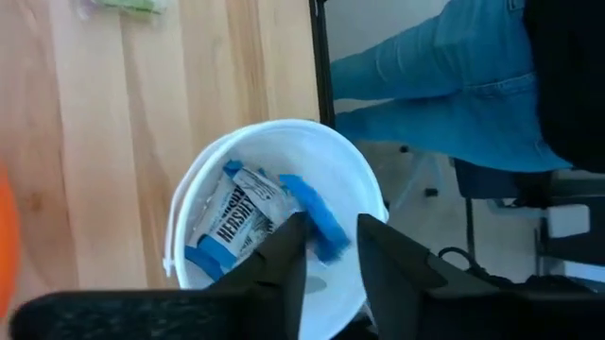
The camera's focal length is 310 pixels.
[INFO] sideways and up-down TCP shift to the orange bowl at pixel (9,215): left 11.7 centimeters, up 0.3 centimeters
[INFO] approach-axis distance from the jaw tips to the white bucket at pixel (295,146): 12.7 centimeters
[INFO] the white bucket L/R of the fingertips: left
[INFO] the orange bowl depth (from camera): 10.9 centimeters
